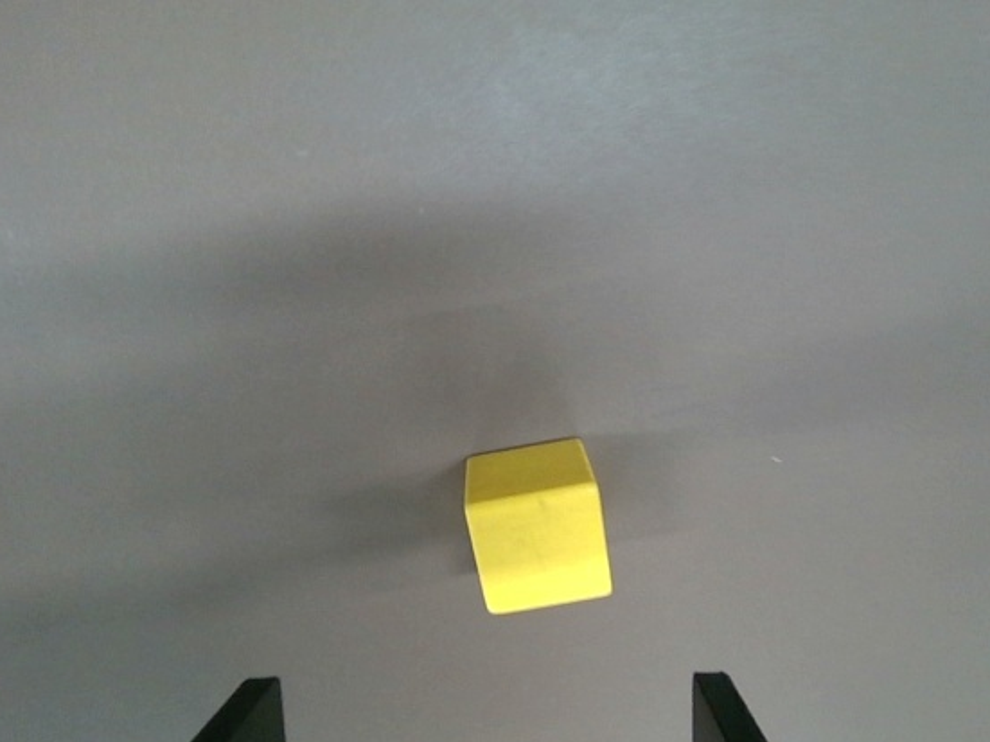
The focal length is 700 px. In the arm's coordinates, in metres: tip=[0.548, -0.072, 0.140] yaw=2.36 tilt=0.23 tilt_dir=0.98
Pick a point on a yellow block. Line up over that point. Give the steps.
Yellow block: pixel (532, 494)
Where the gripper would land: (489, 504)
Error right in the picture ~ 0.016 m
Error up in the picture ~ 0.003 m
Picture right, in the arm's axes = (cos(yaw), sin(yaw)) = (cos(2.36), sin(2.36)) = (-0.710, 0.704)
Picture up, in the arm's axes = (-sin(yaw), cos(yaw)) = (-0.704, -0.710)
Move = error right * picture right + error up * picture up = 0.016 * (-0.710, 0.704) + 0.003 * (-0.704, -0.710) = (-0.013, 0.009) m
New position = tip + move = (0.548, -0.072) + (-0.013, 0.009) = (0.535, -0.063) m
Distance to move = sqrt((-0.013)**2 + 0.009**2) = 0.016 m
Lined up before moving (within 0.02 m)? 0.016 < 0.02, so yes
